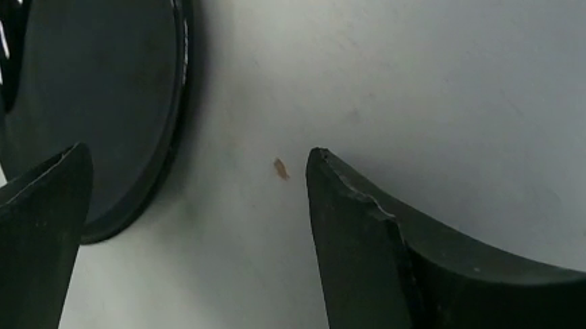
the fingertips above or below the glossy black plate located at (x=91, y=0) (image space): Below.
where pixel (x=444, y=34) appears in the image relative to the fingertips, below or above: Above.
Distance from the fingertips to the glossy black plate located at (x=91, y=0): 98 mm.
